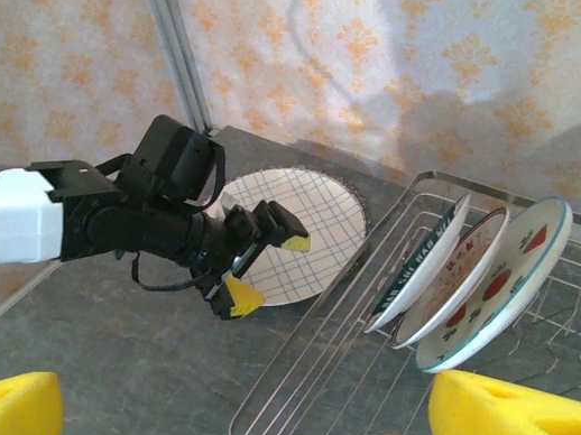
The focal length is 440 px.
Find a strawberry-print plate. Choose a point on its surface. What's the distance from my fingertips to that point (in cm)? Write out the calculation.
Where the fingertips would meet: pixel (246, 392), depth ≈ 9.3 cm
Strawberry-print plate: pixel (535, 239), depth ≈ 41.6 cm
Ahead = object depth - fingertip depth = 41.6 - 9.3 = 32.3 cm
Right of the fingertips ≈ 27.8 cm
Down from the fingertips ≈ -2.4 cm
Straight-line distance = √(ahead² + right² + down²) = √(32.3² + 27.8² + (-2.4)²) = 42.7 cm
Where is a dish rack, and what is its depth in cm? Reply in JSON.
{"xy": [331, 424], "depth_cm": 46.9}
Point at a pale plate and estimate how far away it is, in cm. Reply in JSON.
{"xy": [288, 276], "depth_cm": 57.9}
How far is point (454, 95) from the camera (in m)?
0.536
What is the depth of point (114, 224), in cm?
35.1
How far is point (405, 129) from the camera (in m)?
0.616
